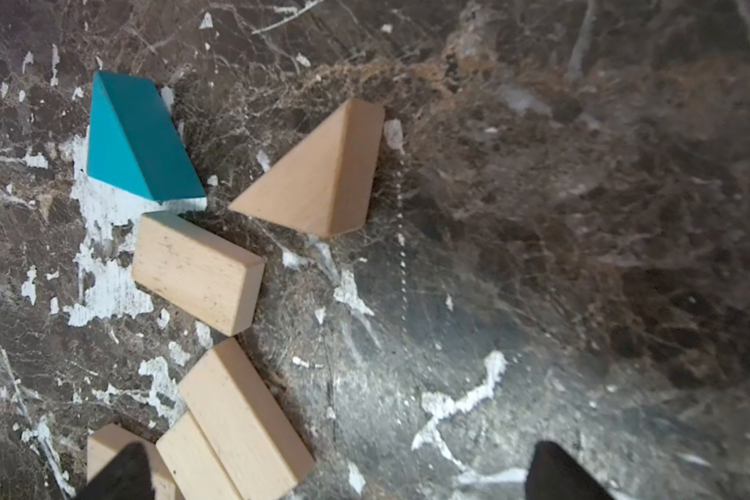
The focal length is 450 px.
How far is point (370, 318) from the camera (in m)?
0.17
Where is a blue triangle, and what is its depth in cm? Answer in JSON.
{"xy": [138, 158], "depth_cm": 17.5}
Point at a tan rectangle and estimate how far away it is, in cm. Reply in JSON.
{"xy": [188, 265], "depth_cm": 18.5}
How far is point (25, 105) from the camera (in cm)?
25.2
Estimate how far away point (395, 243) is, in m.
0.16
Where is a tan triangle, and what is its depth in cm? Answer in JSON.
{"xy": [313, 192], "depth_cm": 13.9}
